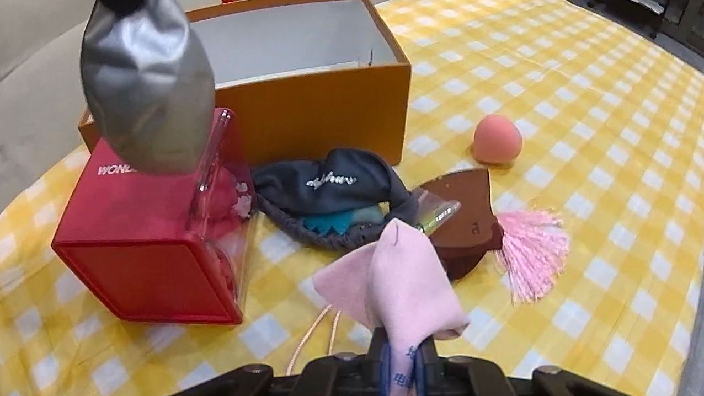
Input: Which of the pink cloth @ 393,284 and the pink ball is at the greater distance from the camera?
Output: pink ball
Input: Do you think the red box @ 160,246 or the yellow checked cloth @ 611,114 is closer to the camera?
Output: red box
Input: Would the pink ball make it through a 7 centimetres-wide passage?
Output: Yes.
